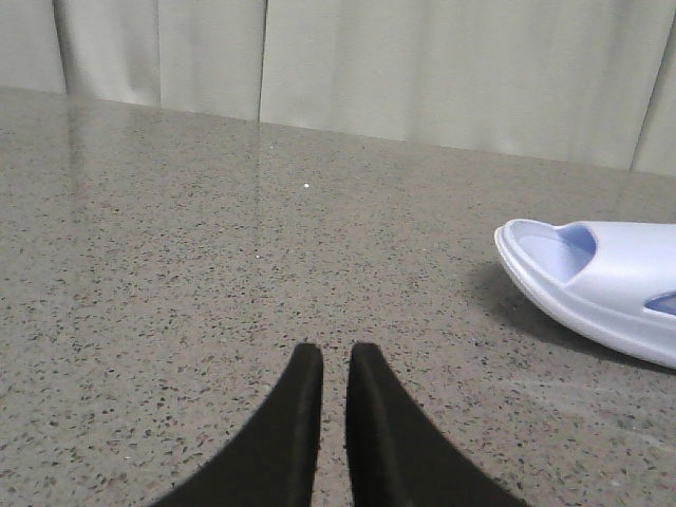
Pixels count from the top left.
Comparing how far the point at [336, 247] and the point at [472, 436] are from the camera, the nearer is the point at [472, 436].
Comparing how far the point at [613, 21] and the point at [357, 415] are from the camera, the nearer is the point at [357, 415].
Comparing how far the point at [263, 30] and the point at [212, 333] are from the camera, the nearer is the point at [212, 333].
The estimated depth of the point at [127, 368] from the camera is 22.6cm.
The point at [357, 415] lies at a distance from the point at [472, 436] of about 13.7cm.
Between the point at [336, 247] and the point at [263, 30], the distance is 34.0cm.
